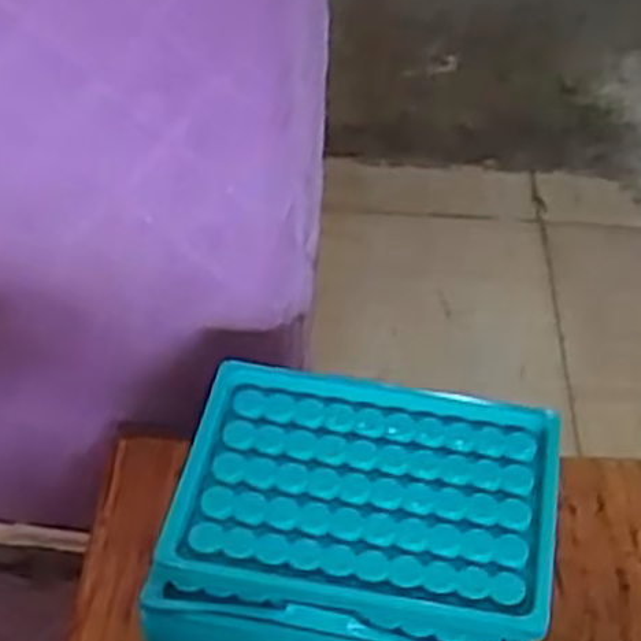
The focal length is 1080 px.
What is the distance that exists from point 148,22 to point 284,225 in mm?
100

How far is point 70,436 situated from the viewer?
48.9 centimetres

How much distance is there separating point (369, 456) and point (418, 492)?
24mm

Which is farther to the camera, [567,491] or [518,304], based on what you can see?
[518,304]

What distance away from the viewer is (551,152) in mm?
1800

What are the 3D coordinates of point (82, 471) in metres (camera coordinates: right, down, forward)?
(-0.111, 0.071, 0.505)

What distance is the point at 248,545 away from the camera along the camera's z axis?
369 millimetres

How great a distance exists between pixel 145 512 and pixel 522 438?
0.513 ft

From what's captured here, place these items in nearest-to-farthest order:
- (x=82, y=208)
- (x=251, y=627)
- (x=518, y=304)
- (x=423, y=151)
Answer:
(x=251, y=627), (x=82, y=208), (x=518, y=304), (x=423, y=151)

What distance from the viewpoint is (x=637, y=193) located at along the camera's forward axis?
1689 millimetres

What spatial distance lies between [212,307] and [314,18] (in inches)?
4.94

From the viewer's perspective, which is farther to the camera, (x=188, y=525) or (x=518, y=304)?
(x=518, y=304)

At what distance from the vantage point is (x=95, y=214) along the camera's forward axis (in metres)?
0.43

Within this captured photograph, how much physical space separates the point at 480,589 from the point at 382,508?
47mm

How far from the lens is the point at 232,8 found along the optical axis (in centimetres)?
39.3

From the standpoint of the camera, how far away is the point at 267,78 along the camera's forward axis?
41.3 cm

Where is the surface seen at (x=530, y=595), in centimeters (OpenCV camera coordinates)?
(7.1, 9.3, 35.8)

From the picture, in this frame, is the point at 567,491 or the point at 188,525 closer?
the point at 188,525

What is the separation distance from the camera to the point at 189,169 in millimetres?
427

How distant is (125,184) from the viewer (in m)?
0.42

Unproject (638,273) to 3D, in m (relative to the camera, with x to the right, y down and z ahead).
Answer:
(0.461, -0.068, 1.553)

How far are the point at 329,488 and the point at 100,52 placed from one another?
0.17m

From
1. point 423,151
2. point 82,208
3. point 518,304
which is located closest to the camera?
point 82,208
